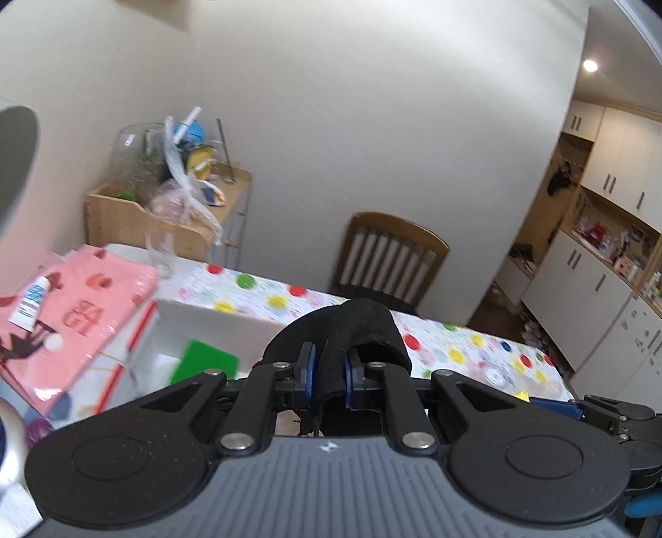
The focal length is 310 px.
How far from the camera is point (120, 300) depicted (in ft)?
1.480

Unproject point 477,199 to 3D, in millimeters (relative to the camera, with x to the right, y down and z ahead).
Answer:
(672, -345, 1253)

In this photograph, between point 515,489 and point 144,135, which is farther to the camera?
point 144,135

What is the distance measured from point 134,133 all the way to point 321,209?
814 millimetres

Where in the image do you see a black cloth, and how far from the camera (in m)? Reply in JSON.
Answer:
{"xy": [356, 327], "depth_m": 0.140}

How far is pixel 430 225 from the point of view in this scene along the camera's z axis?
1313 mm

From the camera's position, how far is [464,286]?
4.901ft

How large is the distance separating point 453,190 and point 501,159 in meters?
0.285

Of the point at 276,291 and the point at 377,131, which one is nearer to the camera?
the point at 276,291

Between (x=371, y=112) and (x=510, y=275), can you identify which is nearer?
(x=371, y=112)

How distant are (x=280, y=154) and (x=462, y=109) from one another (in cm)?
76.7

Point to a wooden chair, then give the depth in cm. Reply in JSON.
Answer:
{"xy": [391, 259], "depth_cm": 137.8}

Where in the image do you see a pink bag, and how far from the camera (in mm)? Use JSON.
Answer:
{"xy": [83, 311], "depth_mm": 407}

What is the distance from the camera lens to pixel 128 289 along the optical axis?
47.6cm

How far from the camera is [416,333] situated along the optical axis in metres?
0.672

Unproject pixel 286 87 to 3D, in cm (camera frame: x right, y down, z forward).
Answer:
(-15.6, -70.2, 99.5)

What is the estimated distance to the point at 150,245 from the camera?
529 millimetres

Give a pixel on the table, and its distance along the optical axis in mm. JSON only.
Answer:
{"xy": [476, 352], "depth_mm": 674}

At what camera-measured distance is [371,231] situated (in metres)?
1.308

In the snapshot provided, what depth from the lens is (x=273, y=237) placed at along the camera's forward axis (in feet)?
4.320

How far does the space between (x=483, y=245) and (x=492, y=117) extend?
0.615 m
